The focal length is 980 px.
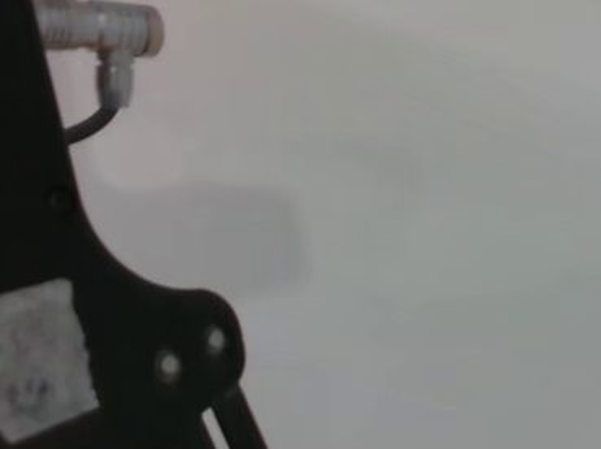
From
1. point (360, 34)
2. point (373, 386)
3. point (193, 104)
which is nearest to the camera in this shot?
point (373, 386)

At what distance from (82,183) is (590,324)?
0.214 metres

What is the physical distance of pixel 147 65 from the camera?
417 millimetres

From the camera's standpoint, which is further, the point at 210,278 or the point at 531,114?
the point at 531,114

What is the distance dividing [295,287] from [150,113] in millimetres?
95

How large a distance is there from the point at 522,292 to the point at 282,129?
0.123m

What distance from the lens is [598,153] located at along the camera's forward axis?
1.620 feet

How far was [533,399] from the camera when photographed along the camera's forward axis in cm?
37.1

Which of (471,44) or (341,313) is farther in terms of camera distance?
(471,44)

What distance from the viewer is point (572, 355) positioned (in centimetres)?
39.4

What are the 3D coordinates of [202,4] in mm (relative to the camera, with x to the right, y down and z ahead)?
(-44, -101, 459)

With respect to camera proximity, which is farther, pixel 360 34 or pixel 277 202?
pixel 360 34

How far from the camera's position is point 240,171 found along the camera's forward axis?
39.7 cm

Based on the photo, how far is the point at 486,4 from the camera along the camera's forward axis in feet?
1.803

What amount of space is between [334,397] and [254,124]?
0.132 m

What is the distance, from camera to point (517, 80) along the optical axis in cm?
51.1

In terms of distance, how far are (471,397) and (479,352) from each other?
23mm

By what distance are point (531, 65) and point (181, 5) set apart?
19.1 centimetres

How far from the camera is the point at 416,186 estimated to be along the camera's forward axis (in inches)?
16.87

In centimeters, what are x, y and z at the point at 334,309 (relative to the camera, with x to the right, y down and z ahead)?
(1.3, 3.2, 36.7)

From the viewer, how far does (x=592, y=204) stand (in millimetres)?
464

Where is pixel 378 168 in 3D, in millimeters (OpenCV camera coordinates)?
(34, -24, 428)

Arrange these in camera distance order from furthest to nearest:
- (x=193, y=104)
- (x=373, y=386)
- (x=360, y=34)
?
(x=360, y=34) → (x=193, y=104) → (x=373, y=386)
